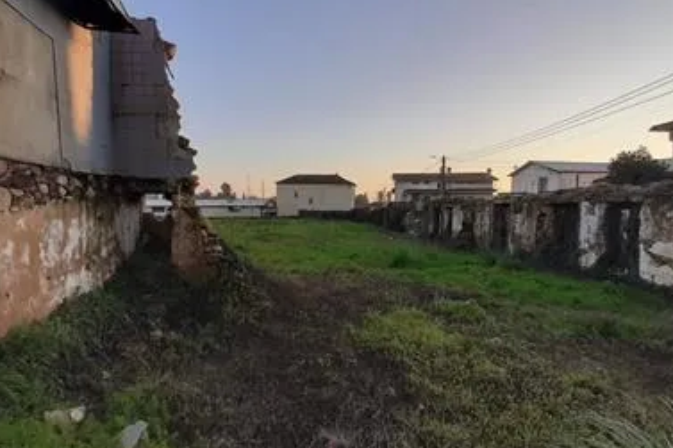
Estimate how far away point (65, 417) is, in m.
3.90
